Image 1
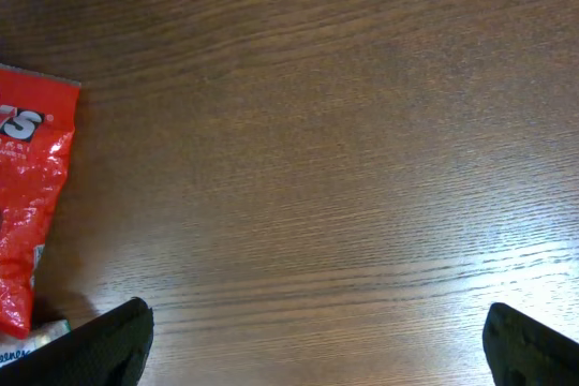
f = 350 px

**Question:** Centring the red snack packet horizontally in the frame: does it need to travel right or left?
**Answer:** right

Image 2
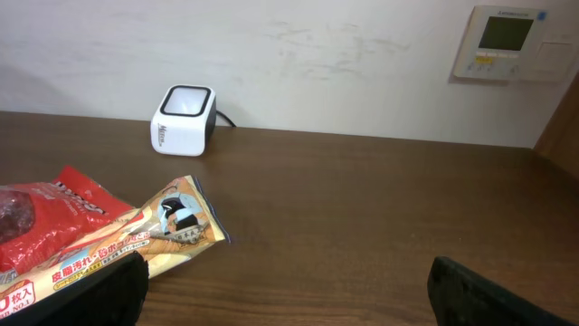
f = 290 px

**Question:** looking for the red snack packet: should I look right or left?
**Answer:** left

